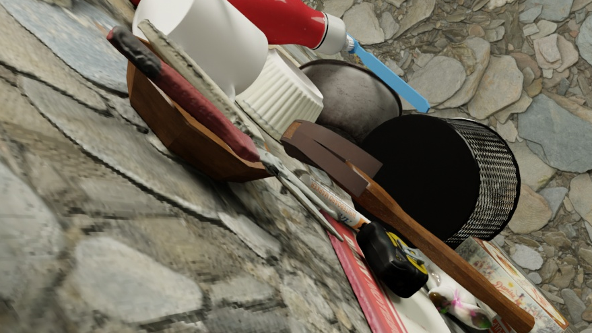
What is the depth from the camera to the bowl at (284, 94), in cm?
68.1
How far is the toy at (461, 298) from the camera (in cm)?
68.2
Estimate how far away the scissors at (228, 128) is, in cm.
39.9
